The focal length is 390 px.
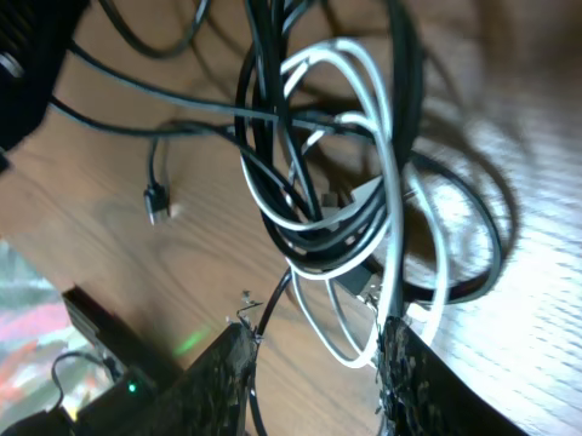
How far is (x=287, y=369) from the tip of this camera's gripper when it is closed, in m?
0.189

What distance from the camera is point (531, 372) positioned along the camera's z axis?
0.152 metres

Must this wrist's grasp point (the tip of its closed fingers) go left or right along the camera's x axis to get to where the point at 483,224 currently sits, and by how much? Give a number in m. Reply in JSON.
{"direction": "right", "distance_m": 0.067}

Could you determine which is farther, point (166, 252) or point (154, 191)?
point (166, 252)

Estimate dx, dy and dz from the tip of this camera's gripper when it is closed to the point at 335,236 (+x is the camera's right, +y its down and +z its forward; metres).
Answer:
(0.013, -0.028, 0.047)

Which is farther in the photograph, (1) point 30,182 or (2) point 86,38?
(1) point 30,182

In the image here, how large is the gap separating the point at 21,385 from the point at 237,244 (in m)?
0.999

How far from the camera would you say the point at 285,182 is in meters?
0.171

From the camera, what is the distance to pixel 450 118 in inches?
5.27

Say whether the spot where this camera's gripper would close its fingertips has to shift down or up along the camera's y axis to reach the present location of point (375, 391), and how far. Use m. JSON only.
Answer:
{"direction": "down", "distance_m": 0.063}

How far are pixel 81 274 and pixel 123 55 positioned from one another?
1.163 feet

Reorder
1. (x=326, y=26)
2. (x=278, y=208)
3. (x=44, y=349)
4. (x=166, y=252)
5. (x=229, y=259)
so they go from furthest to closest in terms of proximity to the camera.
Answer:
(x=44, y=349)
(x=166, y=252)
(x=229, y=259)
(x=278, y=208)
(x=326, y=26)

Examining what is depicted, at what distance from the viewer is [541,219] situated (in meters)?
0.128

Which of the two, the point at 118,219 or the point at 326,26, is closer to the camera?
the point at 326,26

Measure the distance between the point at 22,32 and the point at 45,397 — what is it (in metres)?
1.141

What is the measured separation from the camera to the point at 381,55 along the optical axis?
0.464 ft

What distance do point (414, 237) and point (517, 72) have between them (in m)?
0.073

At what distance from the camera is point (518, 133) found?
0.401 feet

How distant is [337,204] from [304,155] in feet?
0.089

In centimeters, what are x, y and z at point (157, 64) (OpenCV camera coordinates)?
(-7.8, -9.0, 23.1)

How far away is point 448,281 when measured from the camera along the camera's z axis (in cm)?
15.8

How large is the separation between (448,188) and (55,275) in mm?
630

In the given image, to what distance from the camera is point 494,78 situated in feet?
0.396

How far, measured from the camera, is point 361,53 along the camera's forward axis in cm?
14.4

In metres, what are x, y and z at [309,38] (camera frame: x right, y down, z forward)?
(0.008, -0.073, 0.158)

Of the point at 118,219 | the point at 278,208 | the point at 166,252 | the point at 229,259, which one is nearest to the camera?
the point at 278,208

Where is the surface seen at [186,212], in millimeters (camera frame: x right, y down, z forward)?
(-73, -4, 278)
